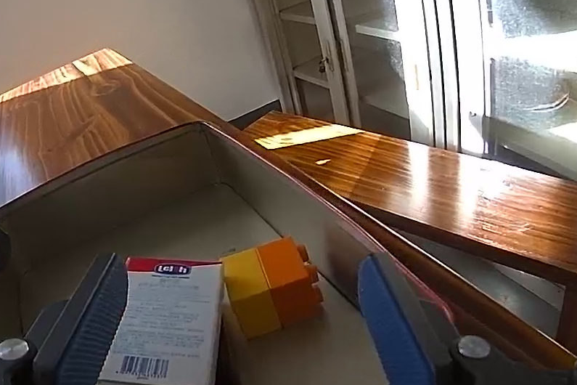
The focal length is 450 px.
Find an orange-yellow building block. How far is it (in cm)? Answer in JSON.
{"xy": [272, 289], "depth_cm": 19.6}
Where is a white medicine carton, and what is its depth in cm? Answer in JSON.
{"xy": [163, 354], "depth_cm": 15.2}
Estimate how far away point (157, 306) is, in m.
0.176
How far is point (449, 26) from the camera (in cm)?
89.4
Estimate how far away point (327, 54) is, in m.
1.394
